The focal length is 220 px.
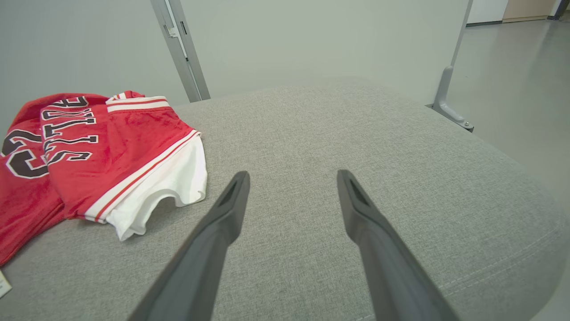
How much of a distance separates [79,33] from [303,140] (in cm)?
68.4

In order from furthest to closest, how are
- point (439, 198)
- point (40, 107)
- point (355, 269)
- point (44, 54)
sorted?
point (44, 54) > point (40, 107) > point (439, 198) > point (355, 269)

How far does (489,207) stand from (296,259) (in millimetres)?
198

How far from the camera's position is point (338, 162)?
262 millimetres

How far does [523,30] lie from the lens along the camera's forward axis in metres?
2.701

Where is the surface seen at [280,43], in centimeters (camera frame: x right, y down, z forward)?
(-1.1, -36.7, 68.8)

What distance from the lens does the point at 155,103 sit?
0.985ft

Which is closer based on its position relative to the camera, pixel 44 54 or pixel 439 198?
pixel 439 198

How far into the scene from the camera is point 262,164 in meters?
0.267

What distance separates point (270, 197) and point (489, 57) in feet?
10.161

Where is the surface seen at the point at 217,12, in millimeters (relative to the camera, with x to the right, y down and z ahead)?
(-185, -410, 600)

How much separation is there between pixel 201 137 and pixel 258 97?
0.158 metres

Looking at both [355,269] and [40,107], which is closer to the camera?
[355,269]

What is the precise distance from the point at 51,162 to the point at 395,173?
383mm

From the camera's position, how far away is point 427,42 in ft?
2.670

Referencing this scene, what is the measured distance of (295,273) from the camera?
6.86 inches

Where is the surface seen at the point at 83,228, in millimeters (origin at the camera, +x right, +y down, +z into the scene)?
(-204, 71, 215)

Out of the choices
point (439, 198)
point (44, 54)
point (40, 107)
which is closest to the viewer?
point (439, 198)

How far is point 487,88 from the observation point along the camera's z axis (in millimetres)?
1669

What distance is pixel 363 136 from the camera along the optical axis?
11.81 inches

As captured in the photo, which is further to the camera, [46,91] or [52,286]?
[46,91]

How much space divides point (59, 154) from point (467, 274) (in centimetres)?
42.2

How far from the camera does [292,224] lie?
0.205 metres
